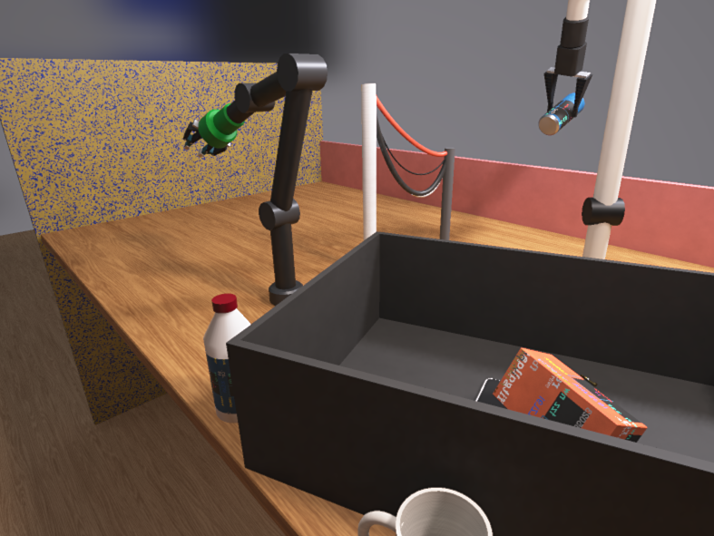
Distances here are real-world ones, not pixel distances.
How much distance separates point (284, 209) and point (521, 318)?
1.497 ft

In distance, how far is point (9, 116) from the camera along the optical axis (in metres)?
1.251

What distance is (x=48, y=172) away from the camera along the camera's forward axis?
134.7 cm

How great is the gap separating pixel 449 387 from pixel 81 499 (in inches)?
51.83

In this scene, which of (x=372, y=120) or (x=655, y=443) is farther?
(x=372, y=120)

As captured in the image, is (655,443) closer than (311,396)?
No

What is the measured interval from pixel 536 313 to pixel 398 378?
0.246 metres

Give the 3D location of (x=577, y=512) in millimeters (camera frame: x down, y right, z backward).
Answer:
(193, 173, -349)

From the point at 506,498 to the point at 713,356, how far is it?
45.5cm

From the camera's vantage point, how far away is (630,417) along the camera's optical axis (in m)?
0.480

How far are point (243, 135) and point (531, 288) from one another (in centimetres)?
137.8

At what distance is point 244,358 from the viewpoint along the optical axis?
0.451 metres

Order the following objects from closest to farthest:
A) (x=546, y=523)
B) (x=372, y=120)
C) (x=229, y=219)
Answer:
(x=546, y=523)
(x=372, y=120)
(x=229, y=219)

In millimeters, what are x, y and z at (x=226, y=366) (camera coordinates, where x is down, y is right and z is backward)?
(123, -163, -555)

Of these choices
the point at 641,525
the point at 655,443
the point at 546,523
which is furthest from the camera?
the point at 655,443

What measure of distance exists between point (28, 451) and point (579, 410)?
5.916ft

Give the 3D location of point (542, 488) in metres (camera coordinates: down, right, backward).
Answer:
(0.176, 0.148, -0.354)

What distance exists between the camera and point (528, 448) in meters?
0.347

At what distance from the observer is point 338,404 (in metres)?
0.417

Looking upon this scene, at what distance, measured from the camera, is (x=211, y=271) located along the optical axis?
3.523 ft

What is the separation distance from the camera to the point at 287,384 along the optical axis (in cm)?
43.8

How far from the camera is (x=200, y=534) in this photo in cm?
124.0

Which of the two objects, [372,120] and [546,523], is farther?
[372,120]
